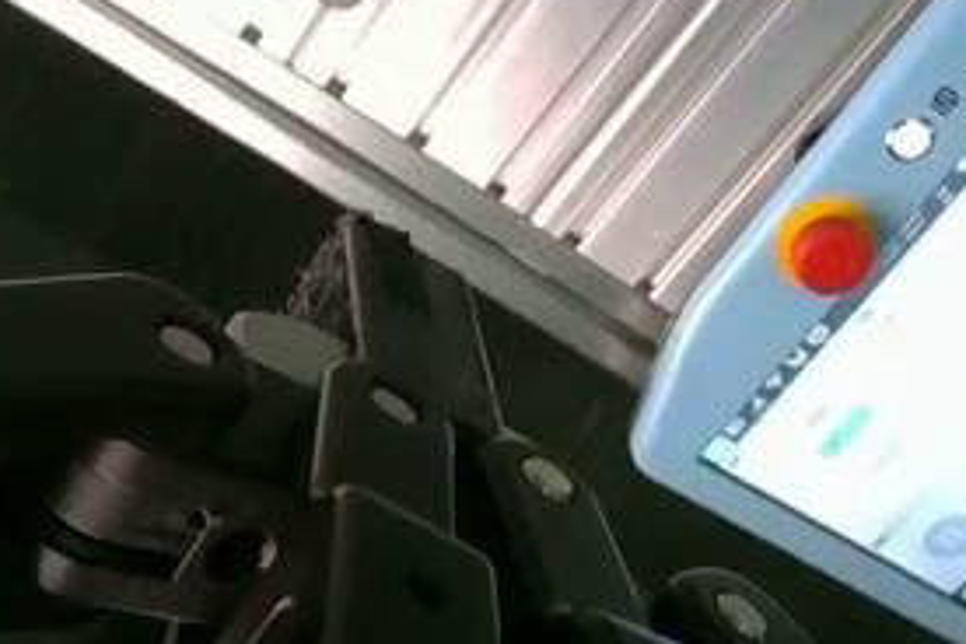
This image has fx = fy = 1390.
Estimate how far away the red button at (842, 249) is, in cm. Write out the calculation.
True size ≈ 3.3 cm
Edge pixels: (791, 275), (872, 234)
Size in pixels = sqrt((872 - 791)^2 + (275 - 234)^2) = 91 px
Depth = focal length * true size / size in pixels = 1390 * 3.3 / 91 = 50.4 cm
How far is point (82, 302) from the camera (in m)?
0.11
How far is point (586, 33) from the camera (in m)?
0.54
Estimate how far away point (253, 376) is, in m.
0.13
